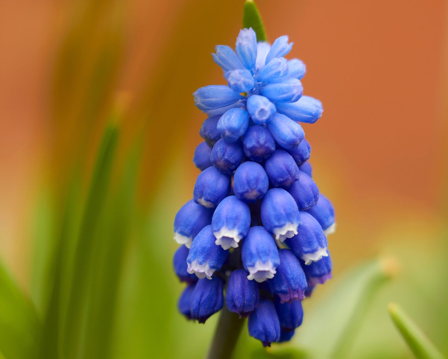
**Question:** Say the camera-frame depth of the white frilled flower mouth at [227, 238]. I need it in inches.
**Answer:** About 3.0 inches

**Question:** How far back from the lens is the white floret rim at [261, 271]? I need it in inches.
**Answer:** About 3.0 inches

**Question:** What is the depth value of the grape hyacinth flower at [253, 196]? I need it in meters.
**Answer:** About 0.075 meters

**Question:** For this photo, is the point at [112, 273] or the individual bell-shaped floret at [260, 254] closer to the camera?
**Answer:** The individual bell-shaped floret at [260, 254]

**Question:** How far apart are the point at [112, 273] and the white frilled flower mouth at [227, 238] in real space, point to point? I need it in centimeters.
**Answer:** About 2.7 centimeters

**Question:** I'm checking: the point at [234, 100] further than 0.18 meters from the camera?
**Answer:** Nope

